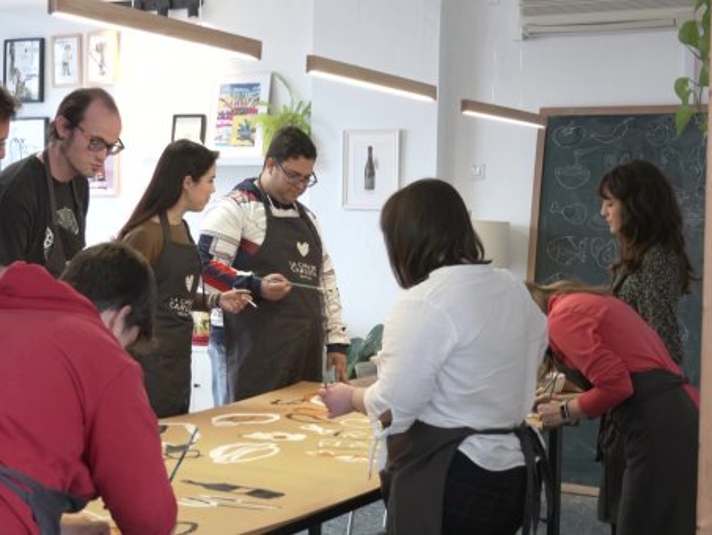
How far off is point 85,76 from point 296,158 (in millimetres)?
4930

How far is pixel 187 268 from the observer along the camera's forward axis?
13.8ft

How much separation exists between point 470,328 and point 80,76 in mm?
7090

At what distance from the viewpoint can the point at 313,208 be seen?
8121mm

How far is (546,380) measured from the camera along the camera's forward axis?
4420mm

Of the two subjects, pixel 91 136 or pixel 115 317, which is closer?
pixel 115 317

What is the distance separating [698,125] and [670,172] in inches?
12.4

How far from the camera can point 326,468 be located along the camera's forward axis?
3.25 m

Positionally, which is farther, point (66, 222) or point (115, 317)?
point (66, 222)

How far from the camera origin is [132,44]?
29.7 feet

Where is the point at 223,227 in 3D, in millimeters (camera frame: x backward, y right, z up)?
(-4751, -516, 157)

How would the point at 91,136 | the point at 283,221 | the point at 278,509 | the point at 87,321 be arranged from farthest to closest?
the point at 283,221 > the point at 91,136 > the point at 278,509 > the point at 87,321

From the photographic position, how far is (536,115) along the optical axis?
24.3ft

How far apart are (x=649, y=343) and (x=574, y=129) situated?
3926mm

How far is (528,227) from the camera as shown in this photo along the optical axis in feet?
25.2

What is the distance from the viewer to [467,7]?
26.1 ft

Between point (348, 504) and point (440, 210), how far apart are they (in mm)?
737

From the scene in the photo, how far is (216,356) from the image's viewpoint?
499cm

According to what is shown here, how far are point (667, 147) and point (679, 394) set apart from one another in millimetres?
3699

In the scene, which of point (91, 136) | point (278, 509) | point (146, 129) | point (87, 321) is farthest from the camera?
point (146, 129)

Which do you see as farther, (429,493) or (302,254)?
(302,254)

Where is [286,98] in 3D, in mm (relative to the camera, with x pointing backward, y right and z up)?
(-8405, -478, 1168)

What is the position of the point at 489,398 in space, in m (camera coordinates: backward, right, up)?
(-2.85, 0.31, -0.31)
